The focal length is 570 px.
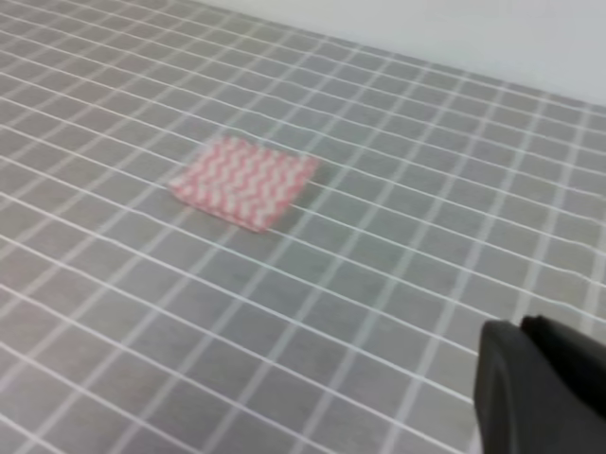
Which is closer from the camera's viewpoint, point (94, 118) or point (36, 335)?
point (36, 335)

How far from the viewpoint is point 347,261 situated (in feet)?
1.63

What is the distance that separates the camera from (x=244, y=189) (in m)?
0.55

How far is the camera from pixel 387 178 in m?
0.59

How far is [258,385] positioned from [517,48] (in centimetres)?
54.5

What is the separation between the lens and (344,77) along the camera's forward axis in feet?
2.43

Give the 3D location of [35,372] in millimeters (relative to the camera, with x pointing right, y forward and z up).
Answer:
(-175, 396, -88)

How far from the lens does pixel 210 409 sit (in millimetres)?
386

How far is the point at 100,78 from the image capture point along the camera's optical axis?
0.69 m

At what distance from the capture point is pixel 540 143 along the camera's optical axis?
0.65 meters

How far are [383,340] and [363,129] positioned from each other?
11.68 inches

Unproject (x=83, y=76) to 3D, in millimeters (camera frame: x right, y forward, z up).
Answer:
(-249, 694, 201)

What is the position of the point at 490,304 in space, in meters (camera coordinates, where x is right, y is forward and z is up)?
(0.161, 0.473, -0.049)

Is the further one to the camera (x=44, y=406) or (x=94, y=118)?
(x=94, y=118)

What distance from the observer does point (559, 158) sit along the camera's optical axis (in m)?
0.63

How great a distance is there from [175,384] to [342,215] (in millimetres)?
230

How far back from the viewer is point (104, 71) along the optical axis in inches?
27.75

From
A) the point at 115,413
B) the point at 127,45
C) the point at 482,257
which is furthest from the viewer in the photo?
the point at 127,45

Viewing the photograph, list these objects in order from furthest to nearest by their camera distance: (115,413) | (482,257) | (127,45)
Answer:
(127,45), (482,257), (115,413)

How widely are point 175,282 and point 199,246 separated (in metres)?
0.04

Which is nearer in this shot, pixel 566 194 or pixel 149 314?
pixel 149 314

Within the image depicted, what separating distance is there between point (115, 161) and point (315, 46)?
14.03 inches

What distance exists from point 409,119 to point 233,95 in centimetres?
21.0
